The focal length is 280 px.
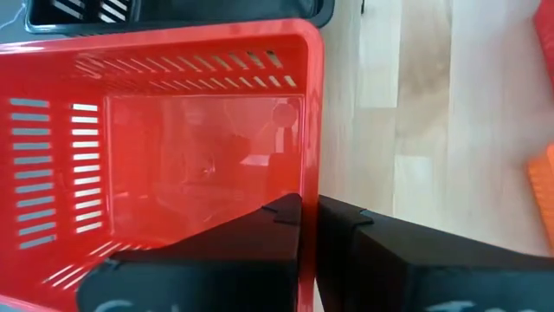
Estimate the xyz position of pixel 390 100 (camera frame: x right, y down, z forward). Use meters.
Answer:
(0.117, -0.062, 0.294)

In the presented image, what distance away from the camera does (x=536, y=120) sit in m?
0.26

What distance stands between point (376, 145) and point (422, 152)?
4.5 centimetres

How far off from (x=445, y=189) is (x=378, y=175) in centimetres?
6.3

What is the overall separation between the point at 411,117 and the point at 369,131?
1.75 inches

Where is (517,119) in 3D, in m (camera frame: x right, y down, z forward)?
(0.225, -0.037, 0.263)

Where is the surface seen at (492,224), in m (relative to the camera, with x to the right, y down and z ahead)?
(0.197, 0.061, 0.257)

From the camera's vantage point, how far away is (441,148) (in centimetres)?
27.5

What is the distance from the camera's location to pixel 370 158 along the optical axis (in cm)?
29.0

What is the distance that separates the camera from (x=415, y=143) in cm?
28.2

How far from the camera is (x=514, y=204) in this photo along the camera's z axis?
25.5cm

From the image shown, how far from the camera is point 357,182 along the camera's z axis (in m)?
0.29

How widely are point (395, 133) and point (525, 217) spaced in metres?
0.14

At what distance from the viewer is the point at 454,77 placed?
0.917ft

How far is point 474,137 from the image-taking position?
270mm

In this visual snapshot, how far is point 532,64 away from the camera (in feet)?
0.86

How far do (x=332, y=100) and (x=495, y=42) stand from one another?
16.5 centimetres
